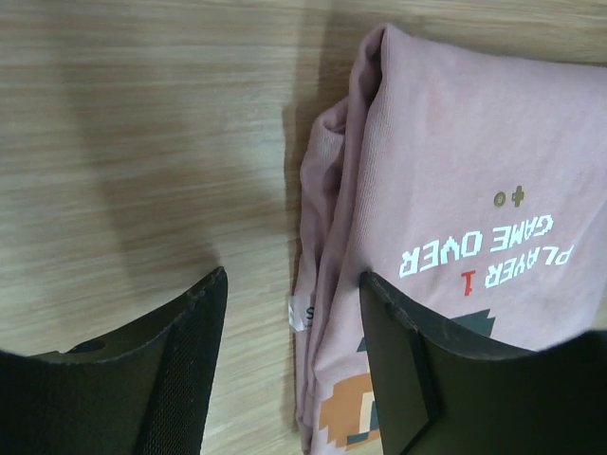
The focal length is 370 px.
> Which is farther away in this picture, the spot at (177, 323) or the spot at (394, 73)? Tell me briefly.
That's the spot at (394, 73).
> Which is farther away in this picture, the spot at (443, 391) or the spot at (159, 54)? Tell me briefly.
That's the spot at (159, 54).
> Which is farther away in this picture, the spot at (377, 13) or the spot at (561, 299)? Tell me briefly.
That's the spot at (561, 299).
> Under 200 mm from the camera, the spot at (469, 92)? Answer yes or no.
Yes.
